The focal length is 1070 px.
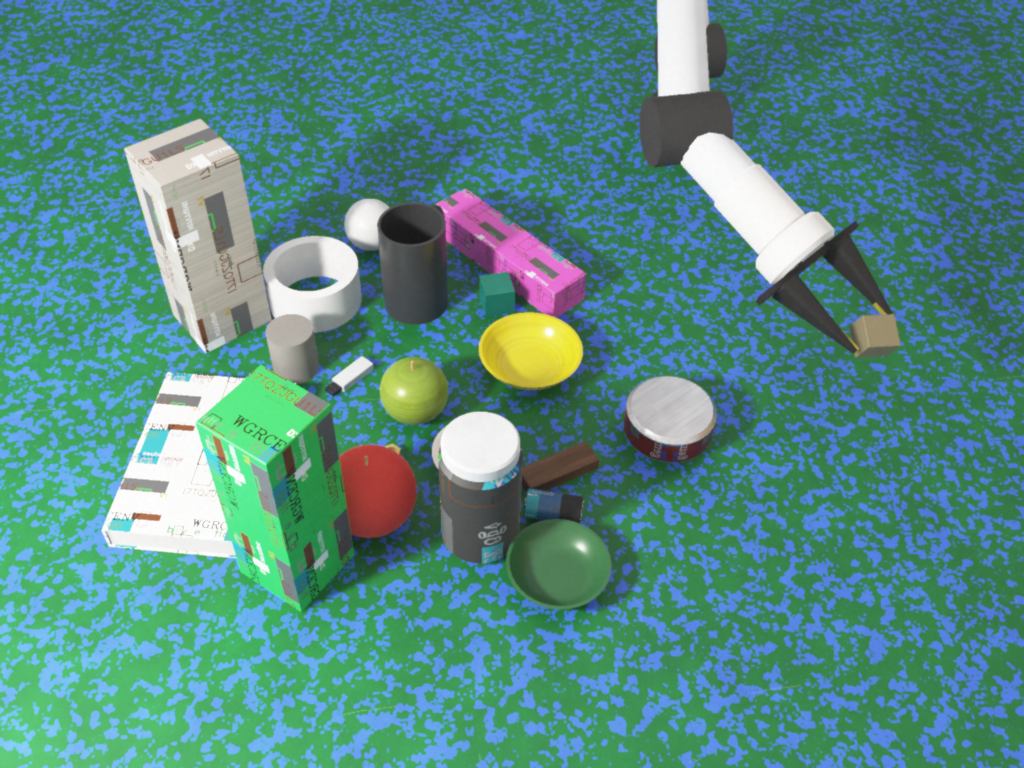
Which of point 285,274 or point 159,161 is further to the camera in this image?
point 285,274

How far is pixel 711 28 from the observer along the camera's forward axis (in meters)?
1.272

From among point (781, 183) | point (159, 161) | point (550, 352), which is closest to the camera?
point (159, 161)

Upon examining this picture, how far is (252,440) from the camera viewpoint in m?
0.755

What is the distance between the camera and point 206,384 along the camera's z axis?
1.023 m

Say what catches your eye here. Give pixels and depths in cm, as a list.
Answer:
- cylinder (293, 347): 102.2 cm

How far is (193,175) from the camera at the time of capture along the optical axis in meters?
0.945

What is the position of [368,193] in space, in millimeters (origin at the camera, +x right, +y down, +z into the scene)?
(-170, -225, 1265)

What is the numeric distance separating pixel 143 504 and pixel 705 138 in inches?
23.44

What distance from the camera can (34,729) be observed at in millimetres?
818

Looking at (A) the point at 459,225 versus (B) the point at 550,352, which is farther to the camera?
(A) the point at 459,225

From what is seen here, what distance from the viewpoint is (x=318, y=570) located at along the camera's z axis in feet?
2.896

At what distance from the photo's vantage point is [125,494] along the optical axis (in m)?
0.935

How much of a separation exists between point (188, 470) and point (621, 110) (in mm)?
751

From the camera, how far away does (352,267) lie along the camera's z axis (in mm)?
1106

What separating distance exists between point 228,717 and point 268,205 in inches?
24.76

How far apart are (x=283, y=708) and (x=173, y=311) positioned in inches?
18.27

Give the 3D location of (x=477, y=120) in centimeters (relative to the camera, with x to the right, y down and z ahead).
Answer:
(-4.4, -33.7, 137.0)
